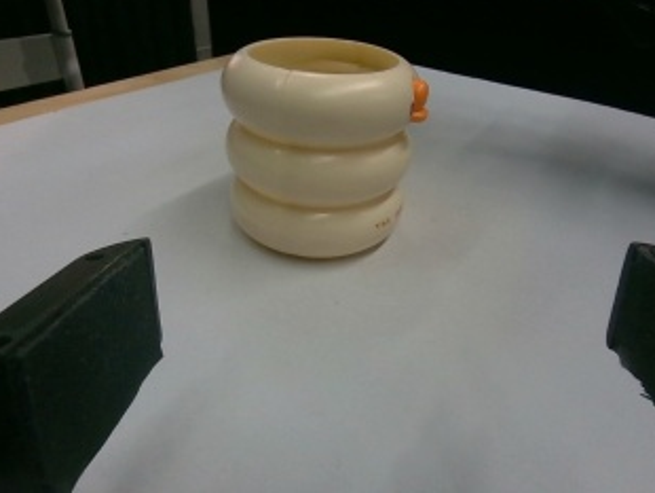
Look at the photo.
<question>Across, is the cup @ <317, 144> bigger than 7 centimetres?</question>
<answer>Yes.</answer>
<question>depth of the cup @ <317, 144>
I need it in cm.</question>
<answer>21.4 centimetres.</answer>
